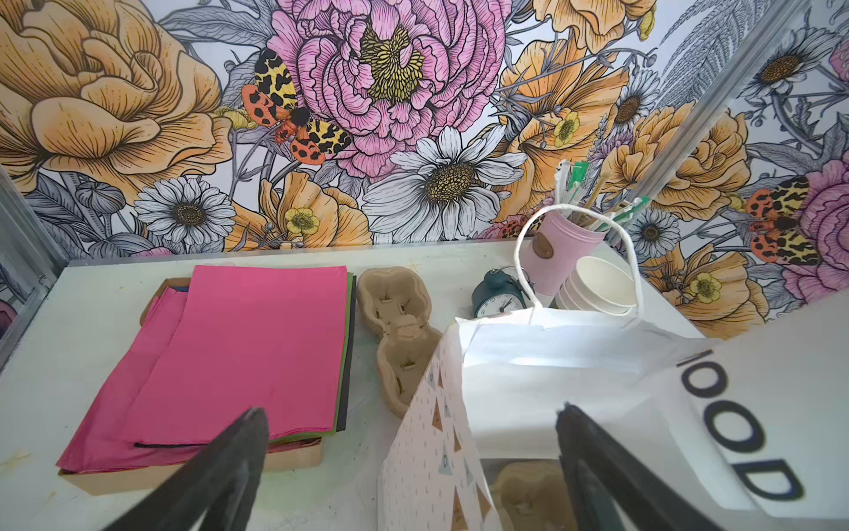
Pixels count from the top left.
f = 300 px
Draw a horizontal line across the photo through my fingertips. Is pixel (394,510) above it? no
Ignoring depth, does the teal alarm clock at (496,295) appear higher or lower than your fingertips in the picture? higher
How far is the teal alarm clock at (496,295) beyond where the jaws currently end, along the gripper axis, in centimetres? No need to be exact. 33
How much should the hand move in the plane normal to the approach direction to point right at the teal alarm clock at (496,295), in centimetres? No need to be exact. right 14, down 18
